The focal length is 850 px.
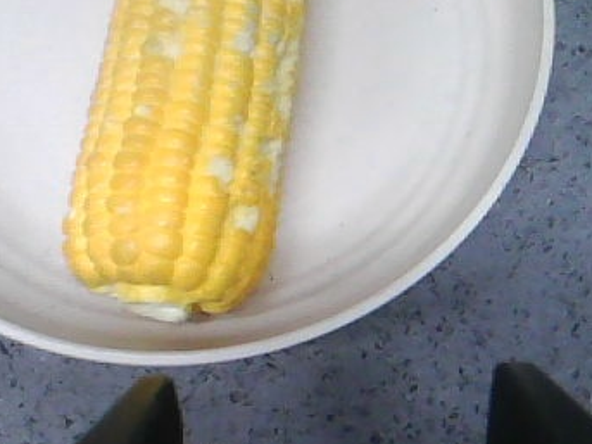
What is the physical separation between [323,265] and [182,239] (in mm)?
48

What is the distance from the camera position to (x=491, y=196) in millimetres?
201

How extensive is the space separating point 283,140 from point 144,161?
3.8cm

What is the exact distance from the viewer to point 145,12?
0.640 ft

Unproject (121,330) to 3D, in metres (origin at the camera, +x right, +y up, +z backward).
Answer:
(-0.041, -0.026, -0.203)

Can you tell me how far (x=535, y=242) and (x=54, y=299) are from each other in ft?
0.41

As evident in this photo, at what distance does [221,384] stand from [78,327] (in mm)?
38

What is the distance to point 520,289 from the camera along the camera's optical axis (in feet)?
0.73

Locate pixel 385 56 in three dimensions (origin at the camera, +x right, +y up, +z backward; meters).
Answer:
(0.026, 0.047, -0.241)

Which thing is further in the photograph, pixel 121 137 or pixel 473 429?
pixel 473 429

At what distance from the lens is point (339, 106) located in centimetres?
23.7

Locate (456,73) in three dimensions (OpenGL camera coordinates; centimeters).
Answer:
(4.5, 4.1, -23.5)

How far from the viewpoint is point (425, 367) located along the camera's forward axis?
0.708 ft

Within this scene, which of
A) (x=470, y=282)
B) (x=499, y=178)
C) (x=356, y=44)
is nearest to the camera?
(x=499, y=178)

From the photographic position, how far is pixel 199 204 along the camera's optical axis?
7.19 inches

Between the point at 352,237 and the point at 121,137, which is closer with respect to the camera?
the point at 121,137

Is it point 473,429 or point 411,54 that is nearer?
point 473,429

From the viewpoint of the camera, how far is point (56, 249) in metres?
0.22

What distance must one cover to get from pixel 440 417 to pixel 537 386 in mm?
107

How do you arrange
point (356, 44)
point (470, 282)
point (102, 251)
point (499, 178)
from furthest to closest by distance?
point (356, 44), point (470, 282), point (499, 178), point (102, 251)

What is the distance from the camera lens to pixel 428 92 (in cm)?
23.6

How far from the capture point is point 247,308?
20.9 cm

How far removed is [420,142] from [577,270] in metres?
0.05
